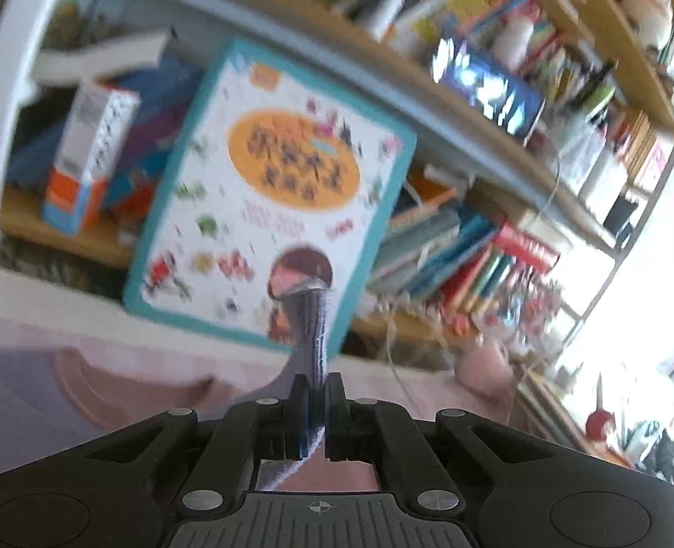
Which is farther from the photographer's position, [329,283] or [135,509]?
[329,283]

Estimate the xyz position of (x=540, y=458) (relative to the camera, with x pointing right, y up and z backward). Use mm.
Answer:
(44, -39, -71)

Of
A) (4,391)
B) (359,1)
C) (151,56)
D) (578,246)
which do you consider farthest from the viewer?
(578,246)

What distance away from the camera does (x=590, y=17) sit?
1.380 ft

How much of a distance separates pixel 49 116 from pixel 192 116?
16.3 centimetres

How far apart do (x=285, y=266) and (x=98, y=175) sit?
214 millimetres

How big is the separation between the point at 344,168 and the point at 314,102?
7.8 cm

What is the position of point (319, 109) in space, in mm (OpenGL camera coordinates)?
(-17, 169, -388)

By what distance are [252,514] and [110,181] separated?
40.9cm

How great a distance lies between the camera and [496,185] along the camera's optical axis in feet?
2.11

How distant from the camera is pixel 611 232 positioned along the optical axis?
58.0cm

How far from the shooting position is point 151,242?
346mm

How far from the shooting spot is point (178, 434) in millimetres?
75

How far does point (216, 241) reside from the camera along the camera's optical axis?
373mm

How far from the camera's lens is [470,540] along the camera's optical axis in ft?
0.16

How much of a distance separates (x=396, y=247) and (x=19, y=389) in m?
0.47

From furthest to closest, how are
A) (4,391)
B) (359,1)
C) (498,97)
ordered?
(498,97) → (359,1) → (4,391)

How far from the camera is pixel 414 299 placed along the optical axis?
60.1cm

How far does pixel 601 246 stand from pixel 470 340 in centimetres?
35.5

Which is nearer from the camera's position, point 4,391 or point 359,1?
point 4,391

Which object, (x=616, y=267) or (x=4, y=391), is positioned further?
(x=616, y=267)

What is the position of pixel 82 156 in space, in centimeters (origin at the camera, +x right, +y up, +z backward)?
(-22.9, 10.9, -29.9)

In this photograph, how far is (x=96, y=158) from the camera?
313mm
